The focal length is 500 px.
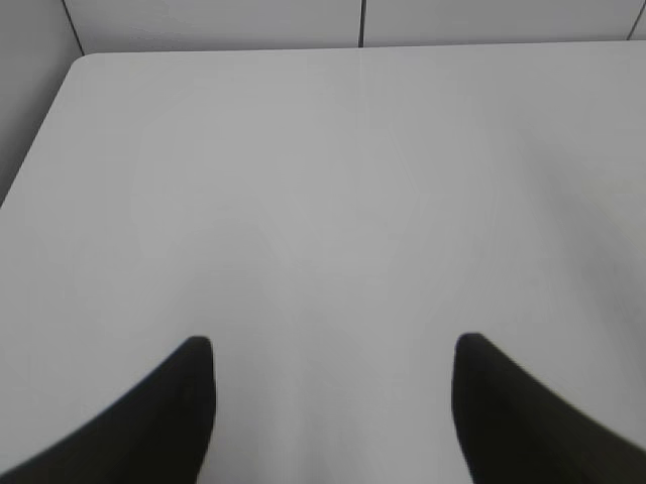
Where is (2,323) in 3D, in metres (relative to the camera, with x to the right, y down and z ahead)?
(-0.229, 0.070, 0.358)

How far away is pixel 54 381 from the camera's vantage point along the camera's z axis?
1.074ft

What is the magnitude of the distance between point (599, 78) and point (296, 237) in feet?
1.32

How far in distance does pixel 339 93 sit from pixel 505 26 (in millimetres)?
229

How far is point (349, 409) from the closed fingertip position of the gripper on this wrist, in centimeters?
21.1

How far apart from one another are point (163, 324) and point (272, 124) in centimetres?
24.3

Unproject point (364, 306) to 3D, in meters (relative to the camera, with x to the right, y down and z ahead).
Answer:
(0.031, 0.059, 0.364)

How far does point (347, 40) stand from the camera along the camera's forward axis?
0.61m

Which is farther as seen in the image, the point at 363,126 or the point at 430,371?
the point at 363,126

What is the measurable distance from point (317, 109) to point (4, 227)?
1.015 ft

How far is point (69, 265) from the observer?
0.39 meters

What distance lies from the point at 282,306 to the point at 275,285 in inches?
0.76

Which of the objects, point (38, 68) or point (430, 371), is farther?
point (38, 68)

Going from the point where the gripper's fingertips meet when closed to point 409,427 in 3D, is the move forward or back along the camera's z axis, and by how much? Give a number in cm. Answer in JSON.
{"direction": "forward", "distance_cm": 18.6}

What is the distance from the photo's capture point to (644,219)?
41.5 cm

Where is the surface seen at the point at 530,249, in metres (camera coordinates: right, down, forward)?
(0.165, 0.019, 0.397)

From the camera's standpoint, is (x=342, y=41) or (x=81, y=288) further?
(x=342, y=41)

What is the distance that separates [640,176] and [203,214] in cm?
39.0

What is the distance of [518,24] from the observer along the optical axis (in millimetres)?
605

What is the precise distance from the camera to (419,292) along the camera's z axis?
37.0 cm

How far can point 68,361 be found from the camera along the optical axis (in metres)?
0.34

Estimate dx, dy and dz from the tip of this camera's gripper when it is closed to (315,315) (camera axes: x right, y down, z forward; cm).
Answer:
(-0.8, 3.0, 23.9)

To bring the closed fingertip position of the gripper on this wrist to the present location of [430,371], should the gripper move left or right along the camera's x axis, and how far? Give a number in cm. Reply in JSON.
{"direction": "right", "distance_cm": 6.8}

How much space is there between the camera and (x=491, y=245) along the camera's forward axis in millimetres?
400

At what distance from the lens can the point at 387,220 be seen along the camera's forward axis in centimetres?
42.0
